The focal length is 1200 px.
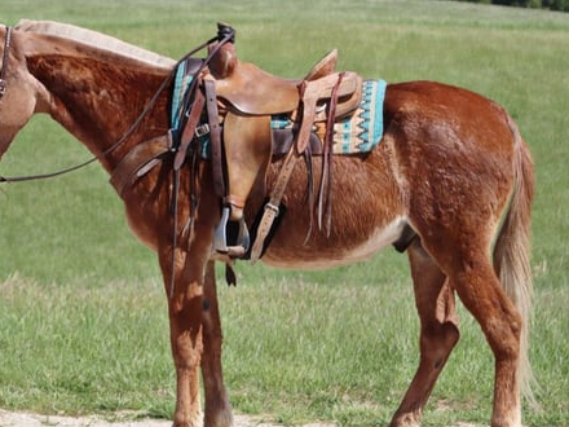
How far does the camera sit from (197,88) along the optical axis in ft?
23.9

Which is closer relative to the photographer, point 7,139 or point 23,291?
point 7,139

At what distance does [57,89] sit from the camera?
24.5 ft

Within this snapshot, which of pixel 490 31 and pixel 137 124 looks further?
pixel 490 31

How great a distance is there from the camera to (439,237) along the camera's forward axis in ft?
23.2

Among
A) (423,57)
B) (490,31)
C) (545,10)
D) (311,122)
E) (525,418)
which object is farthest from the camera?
(545,10)

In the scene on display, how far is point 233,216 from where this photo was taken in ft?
23.5

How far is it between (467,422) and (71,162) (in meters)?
18.4

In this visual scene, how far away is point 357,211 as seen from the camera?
7167 millimetres

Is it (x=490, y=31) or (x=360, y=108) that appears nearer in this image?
(x=360, y=108)

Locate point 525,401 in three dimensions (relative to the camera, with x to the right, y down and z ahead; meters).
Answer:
(1.73, 1.35, 8.68)

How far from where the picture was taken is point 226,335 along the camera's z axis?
10191mm

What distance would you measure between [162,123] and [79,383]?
2698mm

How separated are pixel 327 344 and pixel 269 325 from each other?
78cm

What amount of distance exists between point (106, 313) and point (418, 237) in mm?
4370

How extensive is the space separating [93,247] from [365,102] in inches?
591

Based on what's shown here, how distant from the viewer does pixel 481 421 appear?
8437 millimetres

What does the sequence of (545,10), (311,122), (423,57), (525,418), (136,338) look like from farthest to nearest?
(545,10), (423,57), (136,338), (525,418), (311,122)

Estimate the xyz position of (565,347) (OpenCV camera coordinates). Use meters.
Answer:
(2.25, 1.07, 9.70)

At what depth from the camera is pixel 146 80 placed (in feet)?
24.8

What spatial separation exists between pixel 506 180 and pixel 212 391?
2234 mm

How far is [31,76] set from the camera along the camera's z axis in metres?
7.36

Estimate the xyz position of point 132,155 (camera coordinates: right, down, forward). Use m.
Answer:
(-0.94, -0.35, 7.40)
